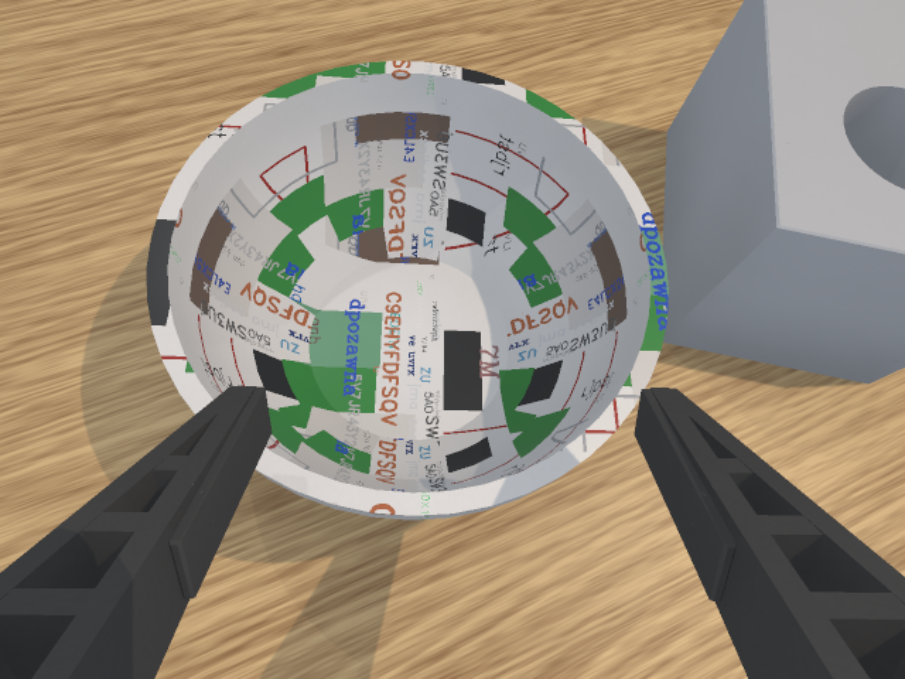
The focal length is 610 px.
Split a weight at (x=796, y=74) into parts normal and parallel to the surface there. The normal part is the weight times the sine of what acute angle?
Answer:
90°
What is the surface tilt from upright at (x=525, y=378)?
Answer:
43°
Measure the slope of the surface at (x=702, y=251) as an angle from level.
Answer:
90°
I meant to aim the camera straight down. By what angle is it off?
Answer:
24°
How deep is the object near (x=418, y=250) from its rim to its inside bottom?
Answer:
5 cm
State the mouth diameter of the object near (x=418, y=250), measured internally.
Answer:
11 cm
